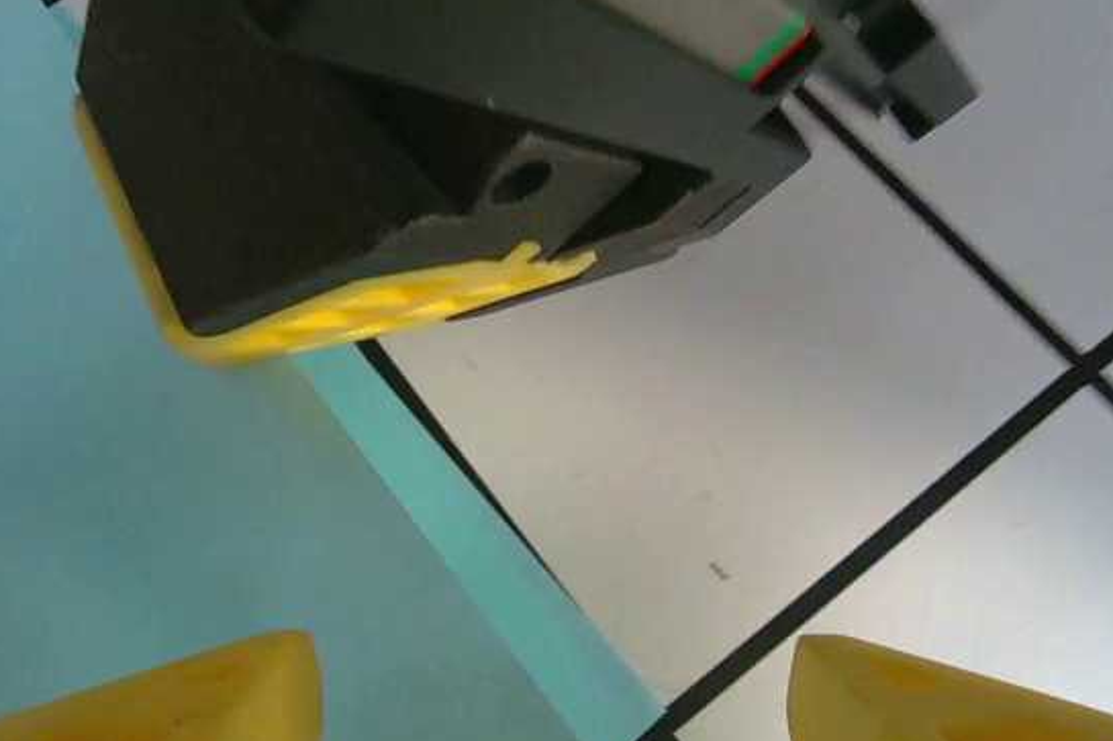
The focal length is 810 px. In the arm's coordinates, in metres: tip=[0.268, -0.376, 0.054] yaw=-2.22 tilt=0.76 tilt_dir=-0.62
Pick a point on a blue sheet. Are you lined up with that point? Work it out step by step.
Blue sheet: pixel (115, 507)
Going straight down, the gripper lands at: (558, 661)
Gap right in the image ≈ -0.082 m
Gap up in the image ≈ 0.027 m
Image right, in the arm's axes = (cos(yaw), sin(yaw)) = (cos(-2.22), sin(-2.22)) = (-0.605, -0.797)
Image up, in the arm's axes = (-sin(yaw), cos(yaw)) = (0.797, -0.605)
Move = gap right * image right + gap up * image up = -0.082 * (-0.605, -0.797) + 0.027 * (0.797, -0.605) = (0.071, 0.049) m
Goal = tip + move = (0.268, -0.376) + (0.071, 0.049) = (0.339, -0.327) m
Distance to move = sqrt(0.071^2 + 0.049^2) = 0.086 m
Lined up (within 0.02 m)? 0.086 >= 0.02, so no
